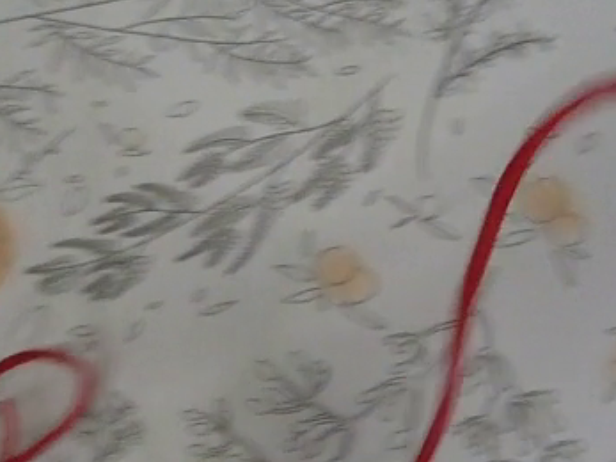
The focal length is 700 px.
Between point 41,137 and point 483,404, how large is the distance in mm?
141

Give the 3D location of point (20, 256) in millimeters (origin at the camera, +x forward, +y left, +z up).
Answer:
(189, 80, -7)

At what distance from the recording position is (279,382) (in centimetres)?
18.2

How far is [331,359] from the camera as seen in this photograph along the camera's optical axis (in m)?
0.182

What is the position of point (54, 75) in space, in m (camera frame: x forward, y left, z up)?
(0.197, 0.074, 0.045)

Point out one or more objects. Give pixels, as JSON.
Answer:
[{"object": "red wire", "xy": [478, 260]}]

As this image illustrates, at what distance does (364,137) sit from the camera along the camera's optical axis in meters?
0.191

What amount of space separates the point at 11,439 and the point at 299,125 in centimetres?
11.6

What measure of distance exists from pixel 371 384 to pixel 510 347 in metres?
0.037

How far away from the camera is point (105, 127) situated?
0.637ft

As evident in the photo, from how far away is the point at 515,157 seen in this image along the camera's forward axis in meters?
0.189

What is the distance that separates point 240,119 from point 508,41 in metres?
0.077

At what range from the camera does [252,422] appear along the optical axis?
7.11 inches

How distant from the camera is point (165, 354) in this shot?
0.184 metres

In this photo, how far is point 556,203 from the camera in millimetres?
187
